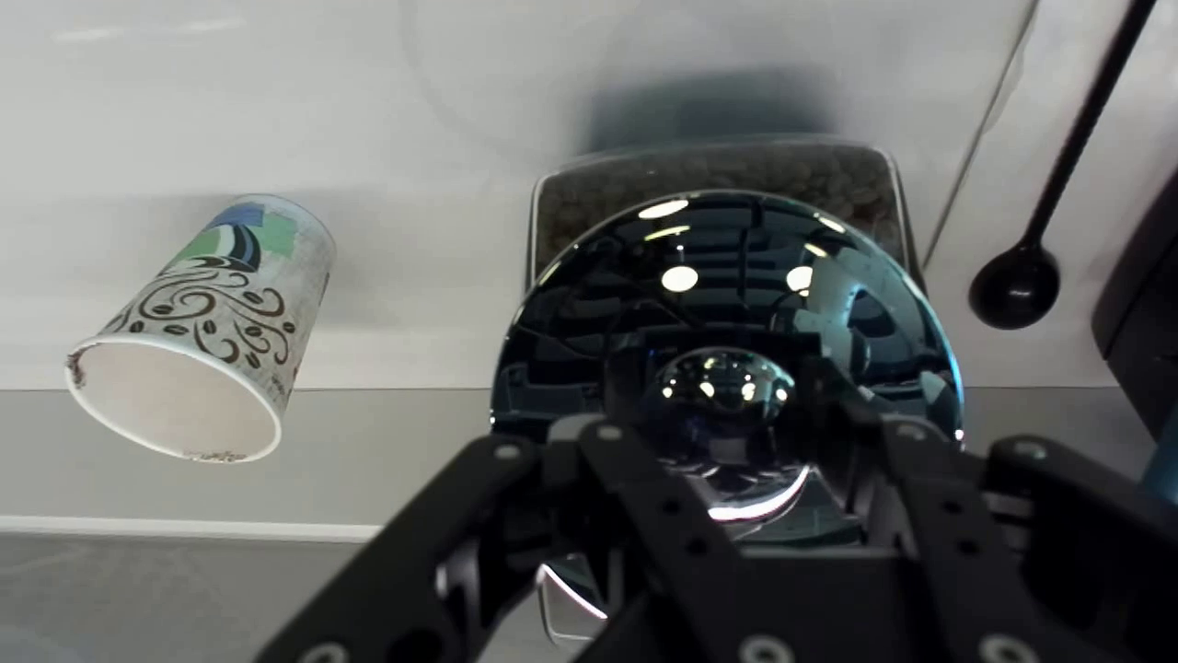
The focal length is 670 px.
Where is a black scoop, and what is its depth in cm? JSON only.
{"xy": [1021, 280], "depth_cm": 33.9}
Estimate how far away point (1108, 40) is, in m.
0.257
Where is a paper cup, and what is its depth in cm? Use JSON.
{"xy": [217, 312], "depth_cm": 28.6}
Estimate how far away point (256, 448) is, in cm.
31.7
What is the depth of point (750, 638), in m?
0.071
